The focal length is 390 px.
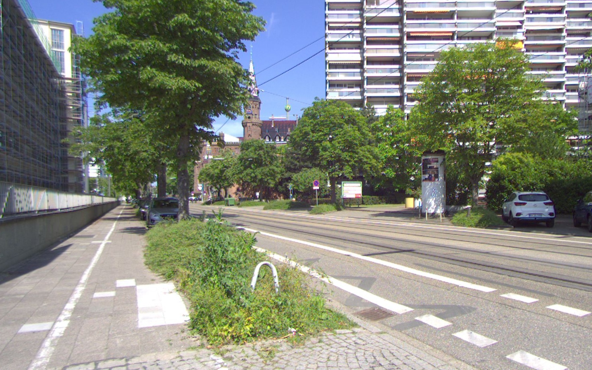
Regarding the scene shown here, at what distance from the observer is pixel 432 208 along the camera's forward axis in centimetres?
2455

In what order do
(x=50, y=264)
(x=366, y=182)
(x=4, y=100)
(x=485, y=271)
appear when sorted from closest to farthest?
(x=485, y=271)
(x=50, y=264)
(x=4, y=100)
(x=366, y=182)

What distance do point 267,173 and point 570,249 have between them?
55381 mm

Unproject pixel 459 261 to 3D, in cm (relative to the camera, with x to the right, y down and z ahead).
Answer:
(352, 159, 808)

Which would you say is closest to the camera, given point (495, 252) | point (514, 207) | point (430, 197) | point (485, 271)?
point (485, 271)

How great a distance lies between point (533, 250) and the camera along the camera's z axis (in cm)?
937

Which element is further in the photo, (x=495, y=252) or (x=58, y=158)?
(x=58, y=158)

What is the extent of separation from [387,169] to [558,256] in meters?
38.5

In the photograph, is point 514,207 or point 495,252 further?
point 514,207

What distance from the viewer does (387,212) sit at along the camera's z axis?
2869 cm

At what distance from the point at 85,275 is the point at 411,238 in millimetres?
9071

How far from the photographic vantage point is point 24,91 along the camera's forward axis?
161ft

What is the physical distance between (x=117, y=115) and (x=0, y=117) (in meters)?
27.6

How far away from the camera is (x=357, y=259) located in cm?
895

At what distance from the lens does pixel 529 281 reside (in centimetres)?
621

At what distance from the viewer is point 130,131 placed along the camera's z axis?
77.1 ft

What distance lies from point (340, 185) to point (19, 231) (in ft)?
134

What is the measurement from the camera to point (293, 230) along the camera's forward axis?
16.3 meters

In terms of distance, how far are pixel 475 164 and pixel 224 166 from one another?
57932mm

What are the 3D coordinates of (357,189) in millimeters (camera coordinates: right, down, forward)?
(7913, 583, 49377)

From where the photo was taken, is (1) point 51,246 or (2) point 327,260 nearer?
(2) point 327,260

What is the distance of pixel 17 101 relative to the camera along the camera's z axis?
4823cm

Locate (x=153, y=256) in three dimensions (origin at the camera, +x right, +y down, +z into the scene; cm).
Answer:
(-304, 148, 859)
